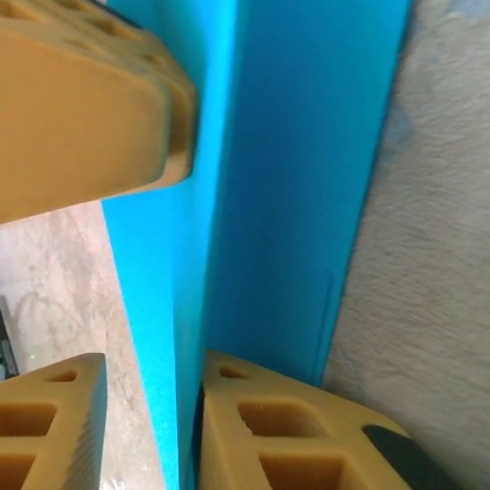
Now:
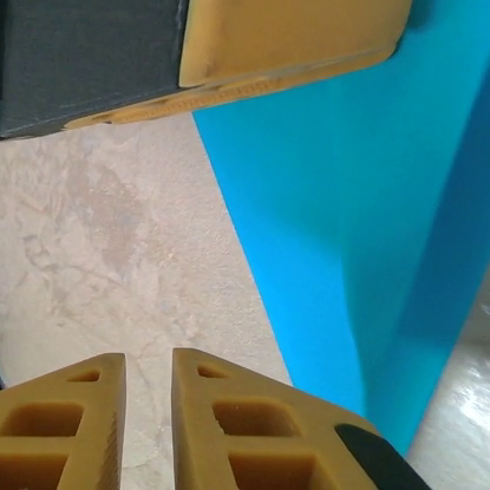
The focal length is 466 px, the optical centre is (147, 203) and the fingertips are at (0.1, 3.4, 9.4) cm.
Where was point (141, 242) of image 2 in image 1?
[94, 292]
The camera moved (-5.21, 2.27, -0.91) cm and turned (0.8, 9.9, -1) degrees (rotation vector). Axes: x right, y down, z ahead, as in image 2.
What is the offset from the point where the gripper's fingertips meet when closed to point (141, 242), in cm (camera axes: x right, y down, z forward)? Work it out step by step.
In image 1: (94, 292)
Lens distortion: small
With the camera's turn undone = (94, 292) rotated by (-0.8, -9.9, 1) degrees = (8, 300)
Shift in x = 8 - 141 = -133 px
Pixels from centre = 8 - 147 = -139 px
Depth = (focal length * move right - pixels from centre * move ahead) / shift = (466 * (-5.21) - (-139) * (-0.91)) / (-133) = (-2427.86 - 126.49) / (-133) = -2554.35 / (-133) = 19.2 cm
Right of the camera = (x - centre x) * depth / focal length = (141 - 147) * 19.2 / 466 = -0.2 cm
Down from the camera = (y - centre y) * depth / focal length = (242 - 203) * 19.2 / 466 = 1.6 cm
From the fingertips = (right, down, depth) - fingertips = (-0.2, 1.6, 19.2) - (0.1, 3.4, 9.4) = (-0.3, -1.8, 9.8) cm
If I closed now, would that point be between the fingertips? no
